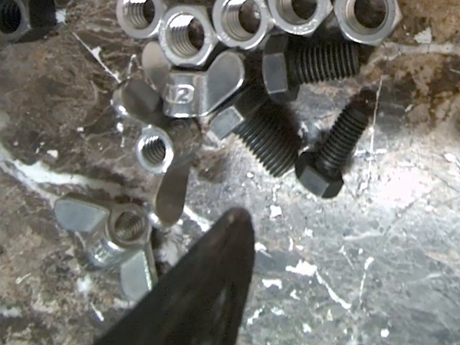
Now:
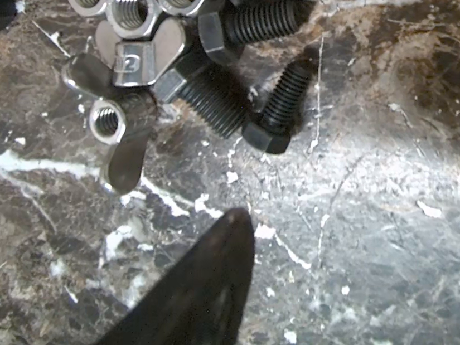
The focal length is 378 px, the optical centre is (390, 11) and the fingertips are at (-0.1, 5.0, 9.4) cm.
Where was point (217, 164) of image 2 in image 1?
[260, 197]
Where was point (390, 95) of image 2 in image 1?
[446, 145]
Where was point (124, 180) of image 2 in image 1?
[170, 209]
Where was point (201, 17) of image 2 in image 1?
[266, 57]
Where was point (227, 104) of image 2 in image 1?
[280, 142]
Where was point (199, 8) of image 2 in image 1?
[259, 43]
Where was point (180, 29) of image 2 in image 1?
[240, 65]
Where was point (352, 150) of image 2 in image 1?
[403, 197]
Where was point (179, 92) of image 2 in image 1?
[235, 129]
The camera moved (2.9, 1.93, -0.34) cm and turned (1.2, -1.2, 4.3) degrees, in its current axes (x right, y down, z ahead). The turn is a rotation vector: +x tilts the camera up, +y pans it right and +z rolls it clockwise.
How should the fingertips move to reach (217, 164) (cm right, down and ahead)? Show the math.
Same point in image 1: (260, 197)
Lens distortion: small
With the camera's turn undone = (260, 197) rotated by (-1.2, 1.2, -4.3) degrees = (282, 215)
Parallax in x = 282 - 217 = 65 px
Pixels from centre = 282 - 390 = -108 px
Depth = (focal length × move right - pixels from centre × move ahead) / parallax = (378 × 2.9 - (-108) × (-0.34)) / 65 = (1096.2 - 36.72) / 65 = 1059.48 / 65 = 16.3 cm
Right of the camera ≈ -7.5 cm
Down from the camera ≈ 6.2 cm
From the fingertips = (right, down, depth) - fingertips = (-7.5, 6.2, 16.3) - (-0.1, 5.0, 9.4) = (-7.4, 1.2, 6.9) cm
Would closing now pinch that exact spot? no
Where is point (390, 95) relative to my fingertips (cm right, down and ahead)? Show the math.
Same point in image 1: (446, 145)
Lens distortion: small
With the camera's turn undone = (446, 145) rotated by (-1.2, 1.2, -4.3) degrees = (465, 150)
Parallax in x = 465 - 390 = 75 px
Pixels from centre = 465 - 390 = 75 px
Depth = (focal length × move right - pixels from centre × move ahead) / parallax = (378 × 2.9 - 75 × (-0.34)) / 75 = (1096.2 - (-25.5)) / 75 = 1121.7 / 75 = 15.0 cm
Right of the camera ≈ 0.0 cm
Down from the camera ≈ 3.2 cm
From the fingertips = (right, down, depth) - fingertips = (0.0, 3.2, 15.0) - (-0.1, 5.0, 9.4) = (0.1, -1.8, 5.6) cm
Would closing now pinch that exact spot? no
